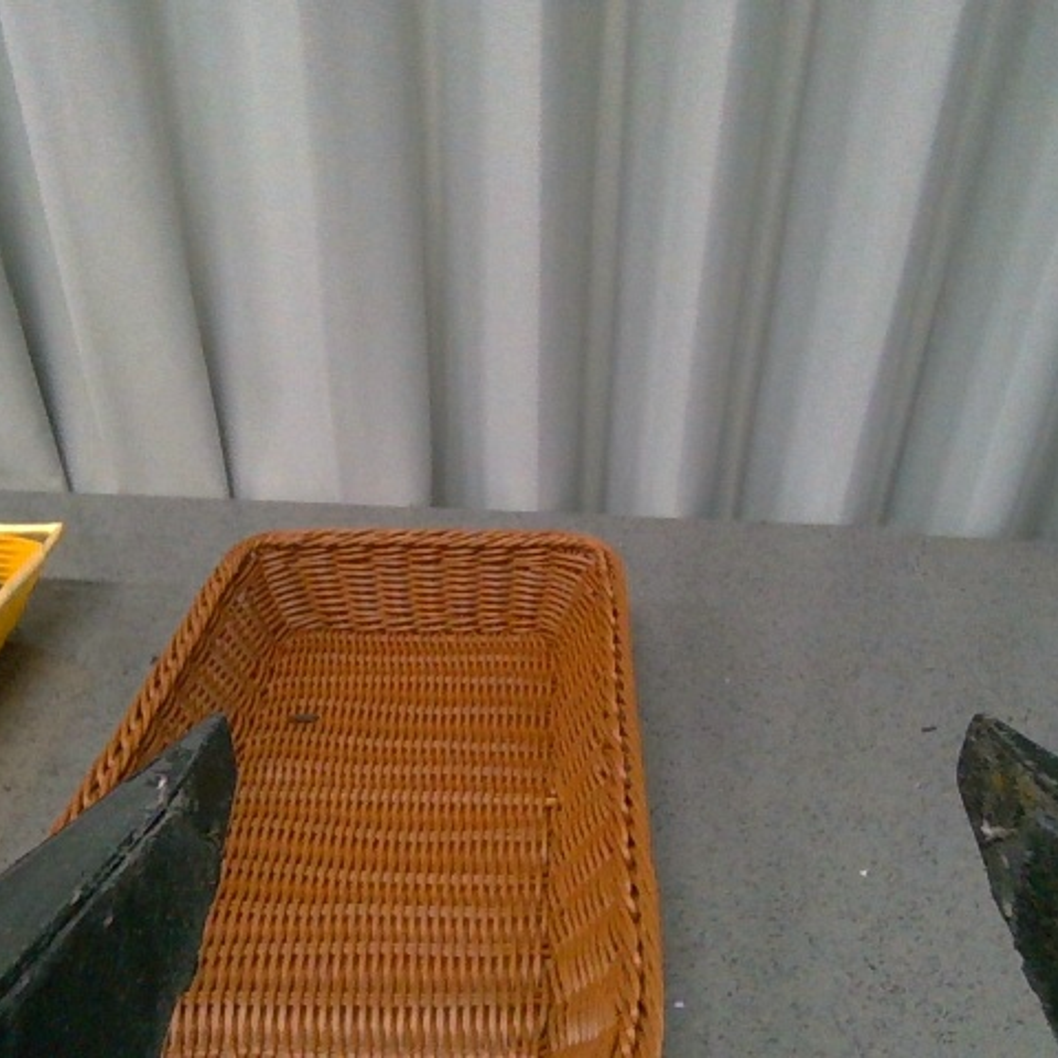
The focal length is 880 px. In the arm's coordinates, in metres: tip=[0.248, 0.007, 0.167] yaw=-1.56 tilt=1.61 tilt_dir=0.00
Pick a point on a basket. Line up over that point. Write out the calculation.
Basket: pixel (435, 891)
Going straight down, the gripper lands: below the picture
Error right in the picture ≈ -0.047 m
Error up in the picture ≈ 0.198 m
Picture right, in the arm's axes = (cos(yaw), sin(yaw)) = (cos(-1.56), sin(-1.56)) = (0.011, -1.000)
Picture up, in the arm's axes = (-sin(yaw), cos(yaw)) = (1.000, 0.011)
Move = error right × picture right + error up × picture up = -0.047 × (0.011, -1.000) + 0.198 × (1.000, 0.011) = (0.197, 0.049) m
Target = tip + move = (0.248, 0.007) + (0.197, 0.049) = (0.445, 0.056) m
Distance to move = √(0.197² + 0.049²) = 0.203 m
Lined up before moving (within 0.02 m)? 0.203 ≥ 0.02, so no
